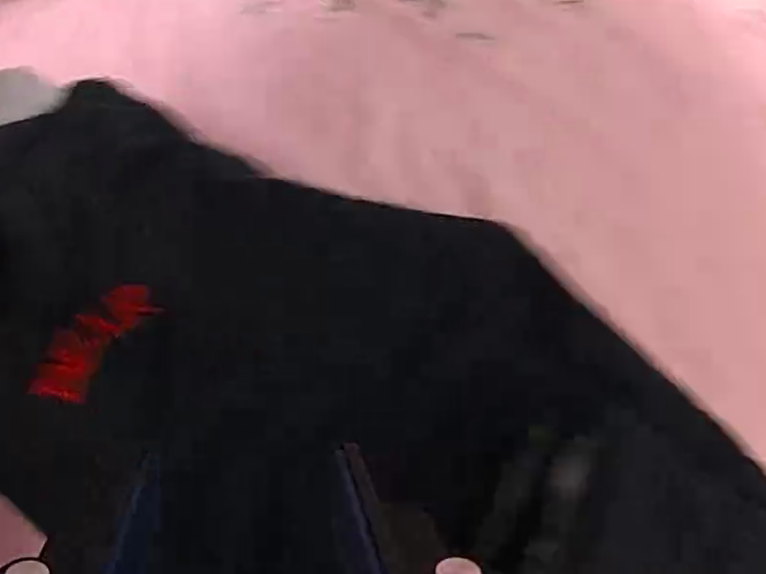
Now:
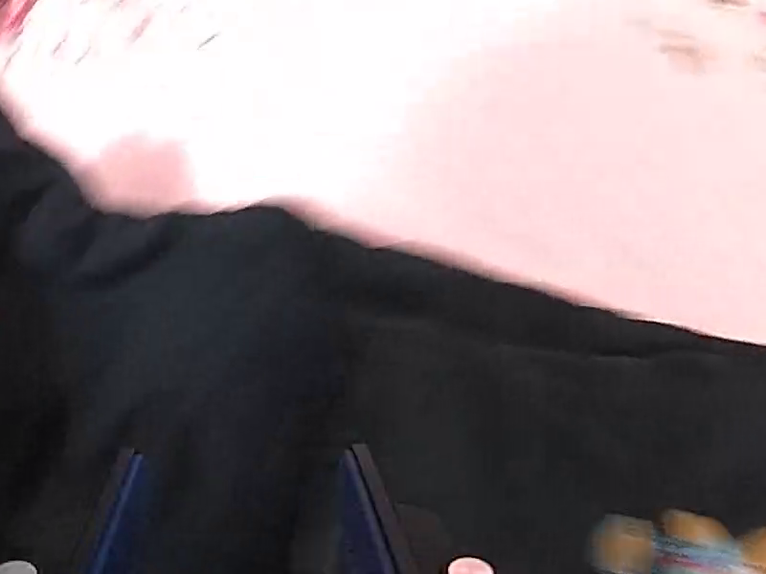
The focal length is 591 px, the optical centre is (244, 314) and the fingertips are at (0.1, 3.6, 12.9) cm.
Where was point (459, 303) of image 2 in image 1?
[658, 420]
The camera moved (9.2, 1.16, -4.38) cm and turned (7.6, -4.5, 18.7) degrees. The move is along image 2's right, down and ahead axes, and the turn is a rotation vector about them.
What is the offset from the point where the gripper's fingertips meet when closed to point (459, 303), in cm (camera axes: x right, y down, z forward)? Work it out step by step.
Same point in image 1: (658, 420)
Lens distortion: too large to triangulate
Depth by eye ~ 21.0 cm
Right of the camera ~ 8.0 cm
Down from the camera ~ -0.4 cm
Offset = (right, down, depth) - fingertips = (8.0, -0.4, 21.0) - (0.1, 3.6, 12.9) = (7.9, -4.0, 8.1) cm
If I closed now, would that point be between the fingertips? no
